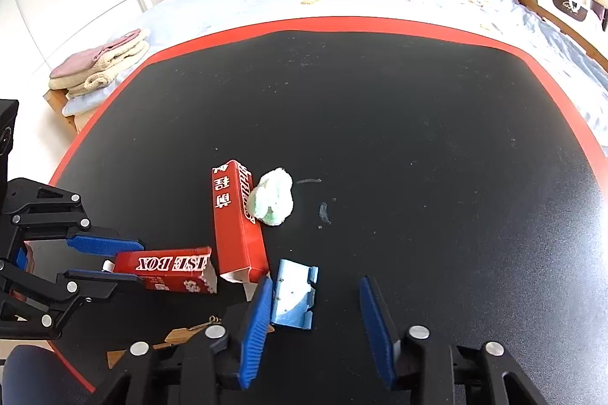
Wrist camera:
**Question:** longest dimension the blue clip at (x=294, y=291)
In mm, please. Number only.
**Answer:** 31

